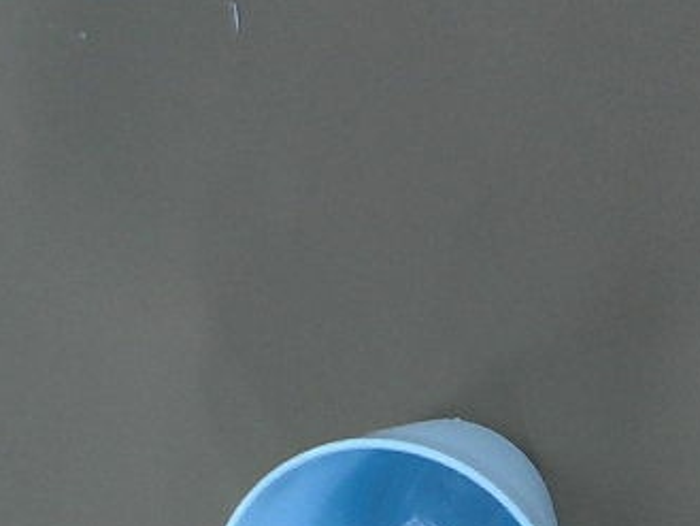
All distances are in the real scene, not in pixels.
Operator: Quick check: how far is point (224,473) from point (509,177)?
Robot: approximately 122 mm
Operator: Quick check: how far is point (539,86) from point (620,273)?
Robot: approximately 56 mm
Operator: Quick check: how far is point (611,510) from point (75,124)?
Robot: approximately 198 mm
Operator: Identify the one closer to the camera: point (75,124) or point (611,510).
Robot: point (611,510)
Operator: Camera distance of point (620,273)?
Robot: approximately 266 mm
Operator: How far into the scene is point (103,392), counting from the camera?
Robot: approximately 311 mm
Operator: Give the depth of point (224,473) relative to the camera.
Robot: approximately 299 mm
Operator: How far back from the lens is point (539,86)?
Robot: approximately 271 mm
